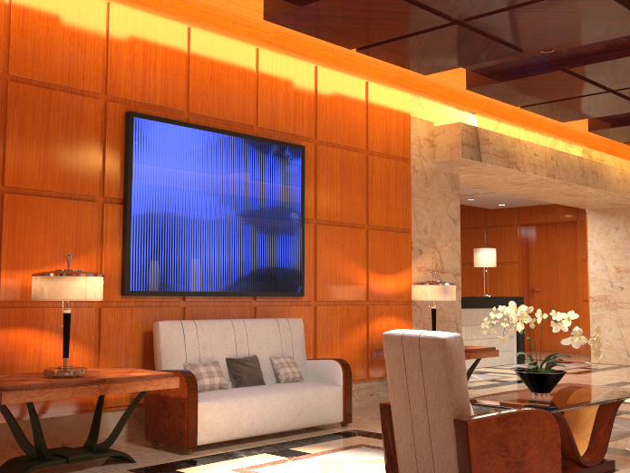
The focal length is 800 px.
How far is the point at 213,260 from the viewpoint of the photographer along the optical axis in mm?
6856

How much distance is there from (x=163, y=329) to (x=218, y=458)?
1118 millimetres

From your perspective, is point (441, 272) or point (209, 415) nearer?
point (209, 415)

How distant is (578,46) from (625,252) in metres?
7.82

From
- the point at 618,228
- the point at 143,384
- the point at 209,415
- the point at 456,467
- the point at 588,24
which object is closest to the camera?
the point at 456,467

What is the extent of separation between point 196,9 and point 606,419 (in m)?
4.64

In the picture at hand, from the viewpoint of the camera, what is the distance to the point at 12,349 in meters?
5.57

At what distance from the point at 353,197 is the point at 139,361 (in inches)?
119

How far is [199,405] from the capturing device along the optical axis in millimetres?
5838

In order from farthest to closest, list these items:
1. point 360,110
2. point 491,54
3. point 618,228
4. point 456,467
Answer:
point 618,228
point 360,110
point 491,54
point 456,467

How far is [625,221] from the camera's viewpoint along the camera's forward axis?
14.2 metres

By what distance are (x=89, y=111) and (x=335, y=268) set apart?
3.05 meters

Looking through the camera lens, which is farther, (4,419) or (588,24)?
(588,24)

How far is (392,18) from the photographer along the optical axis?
6203 millimetres

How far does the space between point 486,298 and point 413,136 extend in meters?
4.68

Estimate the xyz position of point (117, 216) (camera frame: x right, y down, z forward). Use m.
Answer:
(-1.54, -0.16, 6.24)

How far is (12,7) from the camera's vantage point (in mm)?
5681

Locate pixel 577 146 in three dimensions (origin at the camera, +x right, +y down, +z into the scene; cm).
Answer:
(404, -139, 1236)

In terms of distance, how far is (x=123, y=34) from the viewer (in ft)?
20.9

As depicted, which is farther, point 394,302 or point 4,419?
point 394,302

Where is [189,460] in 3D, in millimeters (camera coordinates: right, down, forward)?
(-869, 1545, 5556)

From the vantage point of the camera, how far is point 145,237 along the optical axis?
6.36 m

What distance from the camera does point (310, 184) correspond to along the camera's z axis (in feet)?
25.8
